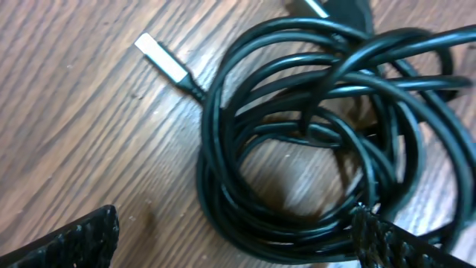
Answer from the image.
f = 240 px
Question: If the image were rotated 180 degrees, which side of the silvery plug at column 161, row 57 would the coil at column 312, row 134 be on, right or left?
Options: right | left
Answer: left

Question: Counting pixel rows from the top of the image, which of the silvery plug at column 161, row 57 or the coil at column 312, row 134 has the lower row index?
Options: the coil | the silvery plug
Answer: the silvery plug

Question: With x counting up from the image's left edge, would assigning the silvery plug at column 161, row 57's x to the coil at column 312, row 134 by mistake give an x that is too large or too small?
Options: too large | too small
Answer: too small

